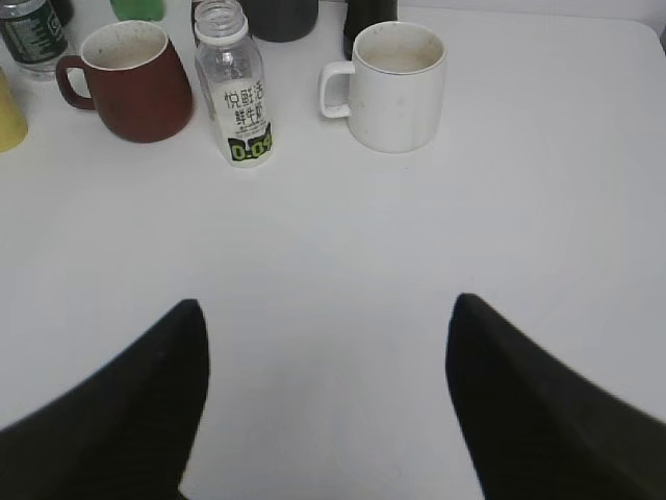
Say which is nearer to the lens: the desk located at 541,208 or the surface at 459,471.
The surface at 459,471
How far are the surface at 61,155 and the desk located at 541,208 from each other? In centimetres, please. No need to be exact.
~43 cm
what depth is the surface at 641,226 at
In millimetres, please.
~421 mm
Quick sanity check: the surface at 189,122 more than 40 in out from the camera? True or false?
False
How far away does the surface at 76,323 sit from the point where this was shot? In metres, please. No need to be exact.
~0.38 m
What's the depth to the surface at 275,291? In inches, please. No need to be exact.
~15 in
